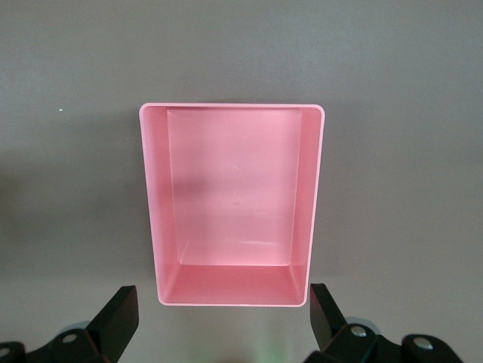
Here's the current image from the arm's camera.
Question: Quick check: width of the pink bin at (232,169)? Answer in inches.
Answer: 9.5in

